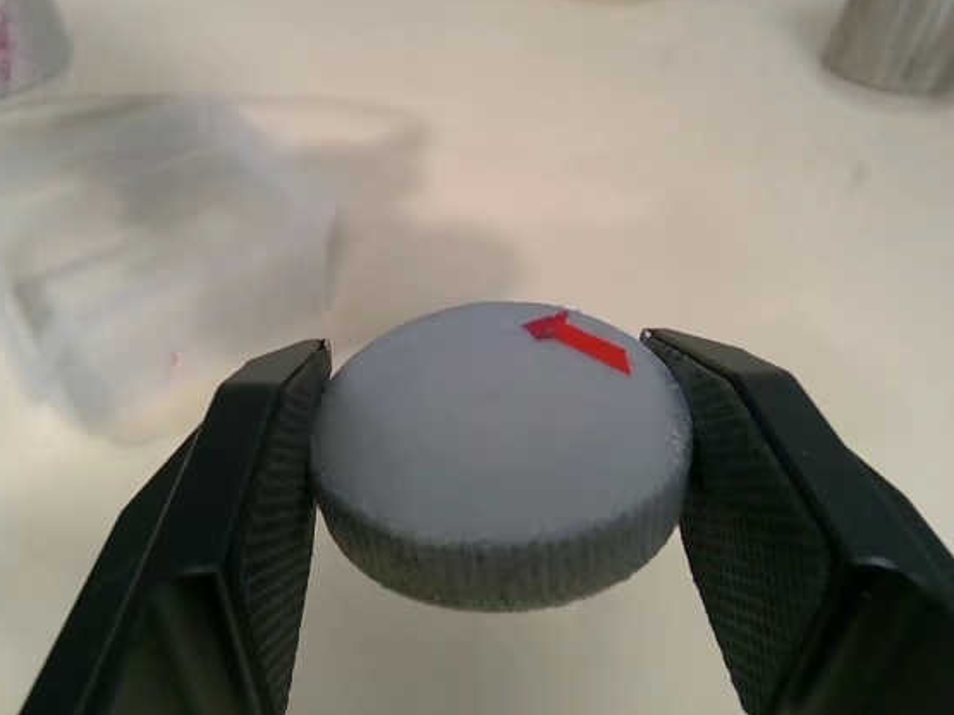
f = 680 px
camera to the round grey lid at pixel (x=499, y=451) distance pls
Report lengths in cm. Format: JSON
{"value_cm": 8}
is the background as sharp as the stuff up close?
no, the background is quite blurry compared to what's up close.
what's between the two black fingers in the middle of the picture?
it's a round grey lid with ridged sides and a bit of red tape on top.
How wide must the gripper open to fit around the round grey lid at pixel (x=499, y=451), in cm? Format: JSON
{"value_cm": 4}
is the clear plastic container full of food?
no, it looks empty.
